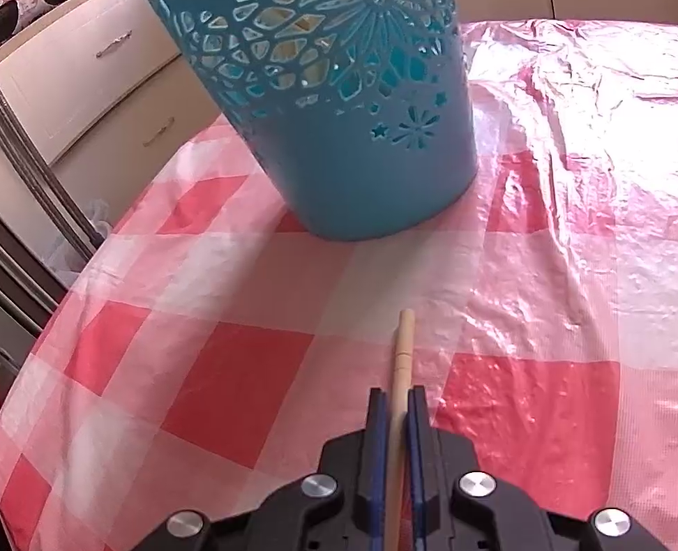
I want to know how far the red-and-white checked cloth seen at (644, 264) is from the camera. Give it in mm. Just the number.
124
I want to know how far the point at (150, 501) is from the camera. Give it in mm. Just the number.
138
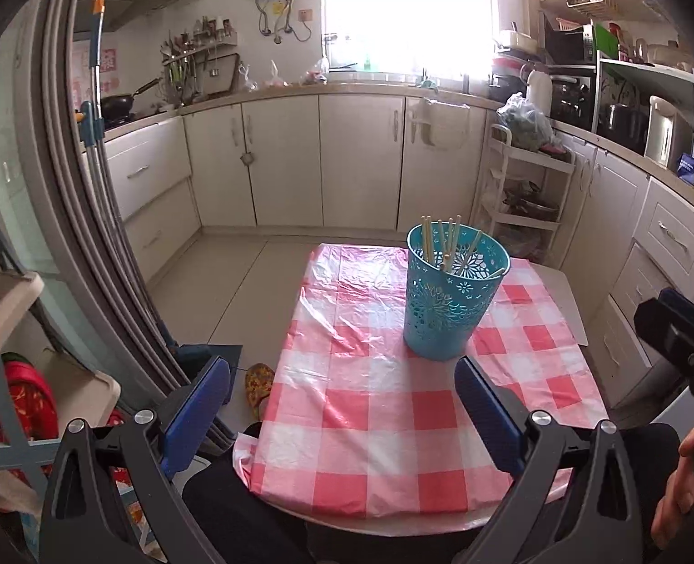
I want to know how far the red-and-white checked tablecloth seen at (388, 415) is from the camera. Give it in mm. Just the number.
310
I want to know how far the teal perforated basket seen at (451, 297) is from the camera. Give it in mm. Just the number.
294
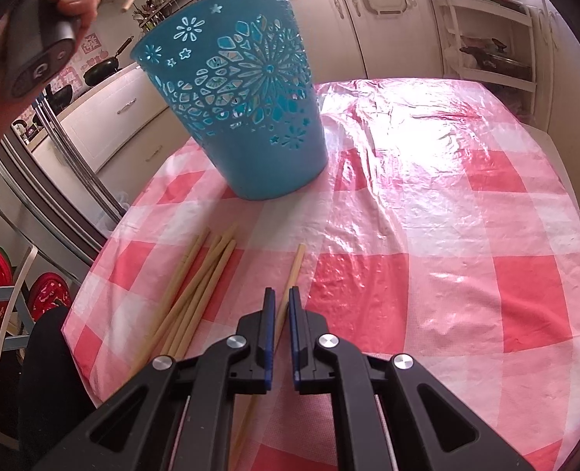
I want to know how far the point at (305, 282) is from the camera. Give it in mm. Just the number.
135
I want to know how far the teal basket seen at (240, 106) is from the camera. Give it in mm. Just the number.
129
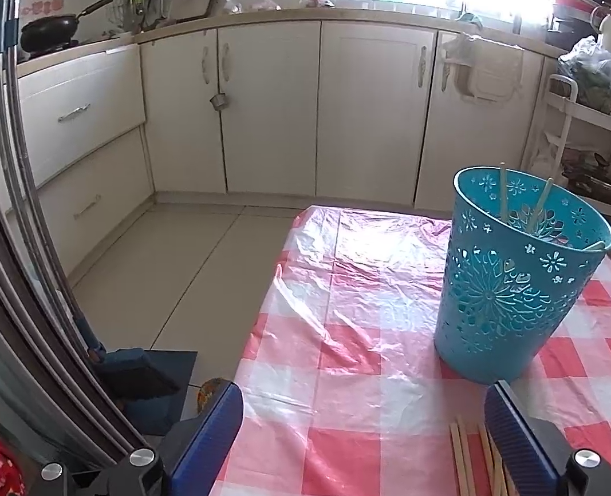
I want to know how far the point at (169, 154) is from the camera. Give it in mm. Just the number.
1375
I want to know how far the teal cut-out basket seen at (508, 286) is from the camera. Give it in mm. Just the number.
204
